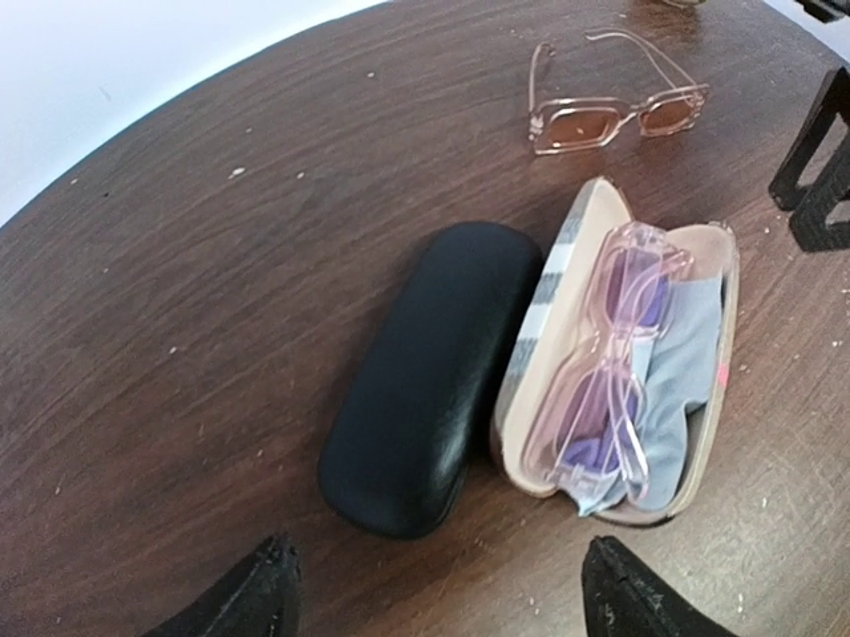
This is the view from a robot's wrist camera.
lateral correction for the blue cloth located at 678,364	right
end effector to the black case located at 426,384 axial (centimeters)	10
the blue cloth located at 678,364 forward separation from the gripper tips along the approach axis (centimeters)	10
